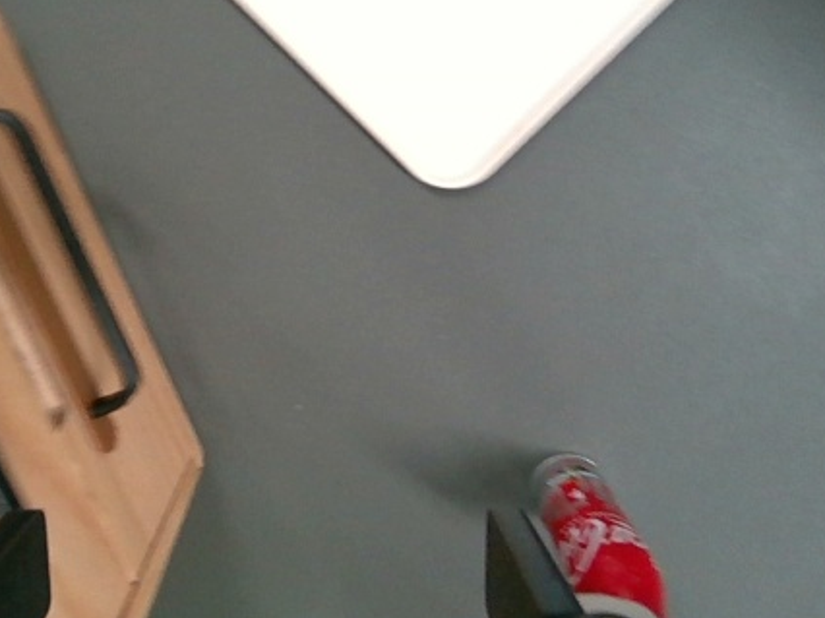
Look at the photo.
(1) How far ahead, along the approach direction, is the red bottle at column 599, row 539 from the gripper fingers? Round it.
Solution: 0.27 m
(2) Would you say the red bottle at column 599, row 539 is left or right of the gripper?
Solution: right
